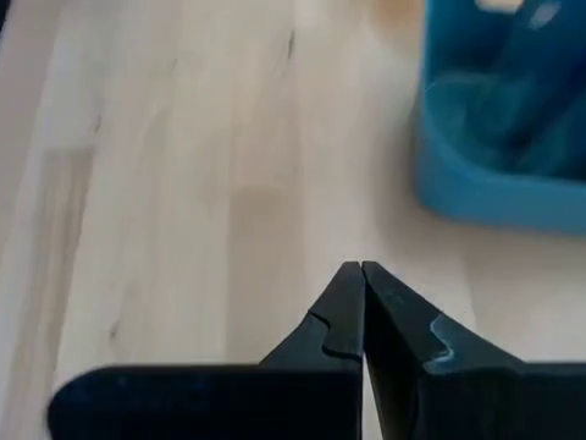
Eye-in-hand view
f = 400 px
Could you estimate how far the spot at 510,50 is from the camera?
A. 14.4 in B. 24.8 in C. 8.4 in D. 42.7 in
C

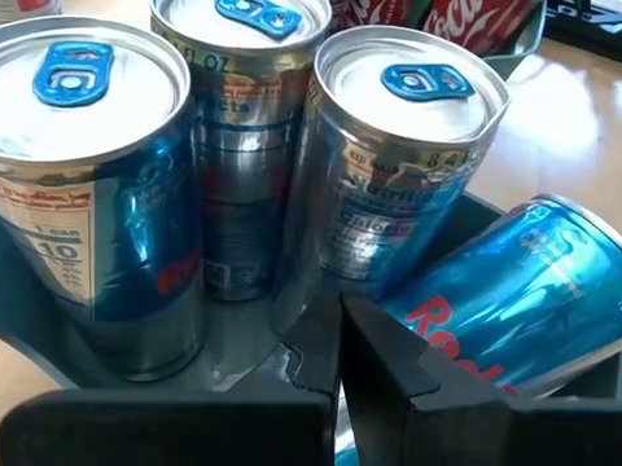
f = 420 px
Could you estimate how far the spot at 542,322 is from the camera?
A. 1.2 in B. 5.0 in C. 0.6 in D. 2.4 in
B

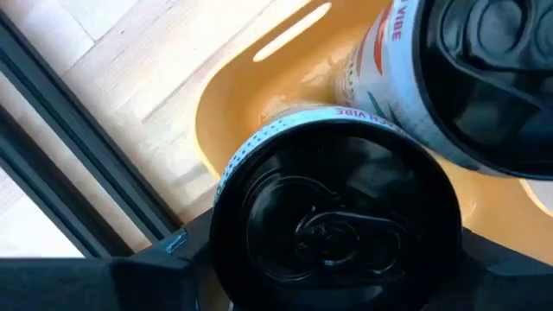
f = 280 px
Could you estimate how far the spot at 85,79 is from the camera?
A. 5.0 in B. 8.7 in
B

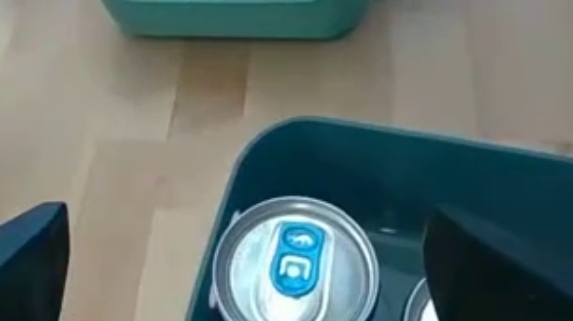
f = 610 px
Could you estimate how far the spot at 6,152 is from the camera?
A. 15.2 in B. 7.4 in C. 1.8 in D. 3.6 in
A

